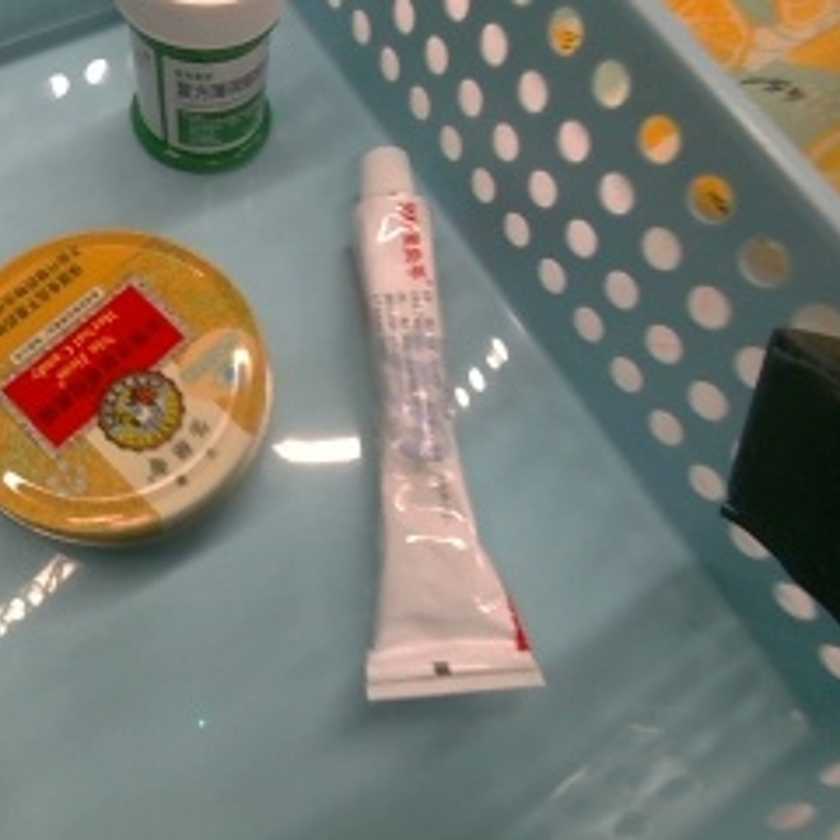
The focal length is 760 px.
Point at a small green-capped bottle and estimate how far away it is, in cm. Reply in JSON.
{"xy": [201, 78], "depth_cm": 18.2}
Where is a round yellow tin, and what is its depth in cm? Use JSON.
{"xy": [113, 390], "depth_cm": 16.1}
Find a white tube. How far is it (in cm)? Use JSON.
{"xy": [425, 474], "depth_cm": 16.4}
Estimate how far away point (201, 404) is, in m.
0.16
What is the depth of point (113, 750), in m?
0.16
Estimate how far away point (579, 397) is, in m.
0.19
